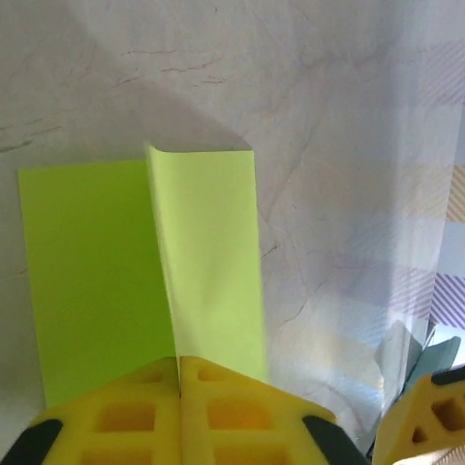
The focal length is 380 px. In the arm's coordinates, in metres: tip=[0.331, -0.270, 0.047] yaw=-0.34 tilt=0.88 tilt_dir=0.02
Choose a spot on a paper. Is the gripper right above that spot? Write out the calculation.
Paper: pixel (99, 259)
Going straight down, the gripper lands at: (117, 348)
Offset right in the picture ≈ -0.004 m
Offset up in the picture ≈ 0.027 m
Picture right, in the arm's axes = (cos(yaw), sin(yaw)) = (cos(-0.34), sin(-0.34)) = (0.943, -0.333)
Picture up, in the arm's axes = (-sin(yaw), cos(yaw)) = (0.333, 0.943)
Move = offset right × picture right + offset up × picture up = -0.004 × (0.943, -0.333) + 0.027 × (0.333, 0.943) = (0.005, 0.027) m
Target = tip + move = (0.331, -0.270) + (0.005, 0.027) = (0.336, -0.243) m
Distance to move = √(0.005² + 0.027²) = 0.027 m
Lined up (within 0.02 m)? 0.027 ≥ 0.02, so no
